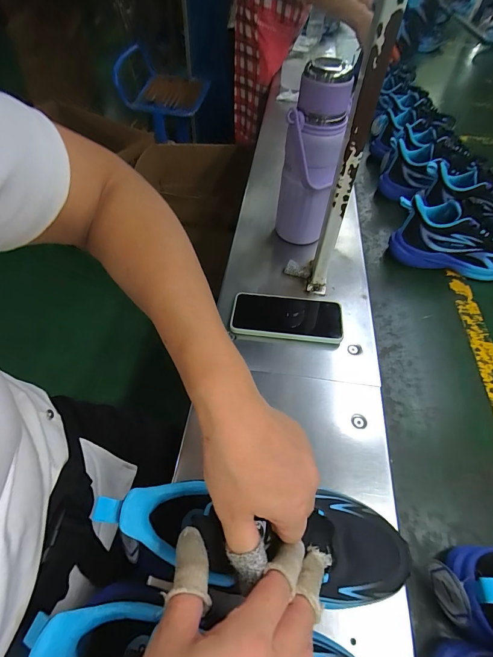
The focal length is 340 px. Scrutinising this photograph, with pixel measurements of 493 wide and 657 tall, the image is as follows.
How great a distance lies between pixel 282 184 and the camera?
0.553 metres

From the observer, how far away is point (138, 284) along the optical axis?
0.230m

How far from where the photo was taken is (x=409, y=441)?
421mm

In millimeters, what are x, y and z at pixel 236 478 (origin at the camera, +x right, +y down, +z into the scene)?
(-6, 90, 203)

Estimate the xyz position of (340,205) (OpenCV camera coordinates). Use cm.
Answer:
(12.2, -15.9, 44.0)

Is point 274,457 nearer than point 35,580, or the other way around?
point 274,457

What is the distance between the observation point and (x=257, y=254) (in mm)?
638

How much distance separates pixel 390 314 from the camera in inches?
21.71

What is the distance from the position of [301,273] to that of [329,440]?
0.279 metres

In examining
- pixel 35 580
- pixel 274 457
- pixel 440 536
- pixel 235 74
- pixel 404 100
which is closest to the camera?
pixel 274 457

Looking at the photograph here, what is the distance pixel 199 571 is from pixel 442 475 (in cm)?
32.3

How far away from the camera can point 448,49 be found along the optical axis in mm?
1582

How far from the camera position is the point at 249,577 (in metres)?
0.215

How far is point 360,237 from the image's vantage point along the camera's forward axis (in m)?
0.668

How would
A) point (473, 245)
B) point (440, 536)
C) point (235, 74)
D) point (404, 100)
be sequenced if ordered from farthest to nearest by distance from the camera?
1. point (235, 74)
2. point (404, 100)
3. point (473, 245)
4. point (440, 536)

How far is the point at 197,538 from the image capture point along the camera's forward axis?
22.6cm

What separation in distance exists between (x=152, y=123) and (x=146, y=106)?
6.0cm

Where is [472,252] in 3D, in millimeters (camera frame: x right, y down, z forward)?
(388, -130, 582)

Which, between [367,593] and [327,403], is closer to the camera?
[367,593]

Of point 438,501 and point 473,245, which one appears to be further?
point 473,245

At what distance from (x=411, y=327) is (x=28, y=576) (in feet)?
1.768

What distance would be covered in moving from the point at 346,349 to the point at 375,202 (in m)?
0.448

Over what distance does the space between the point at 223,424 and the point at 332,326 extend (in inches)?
12.69
